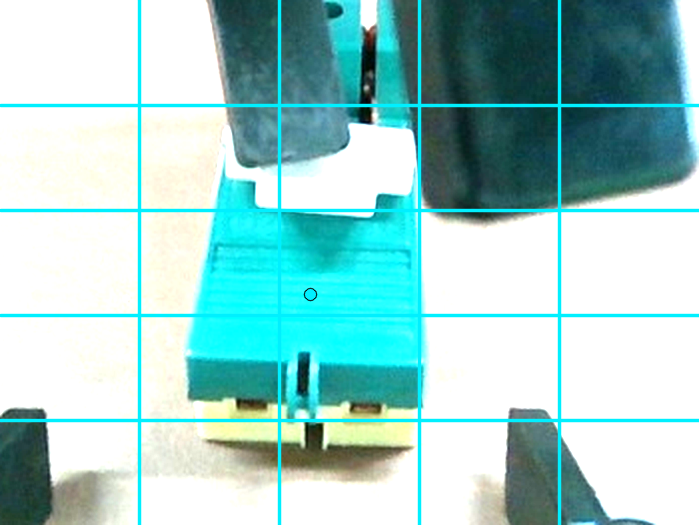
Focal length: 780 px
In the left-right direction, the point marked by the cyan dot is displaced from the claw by 0.7cm to the right.
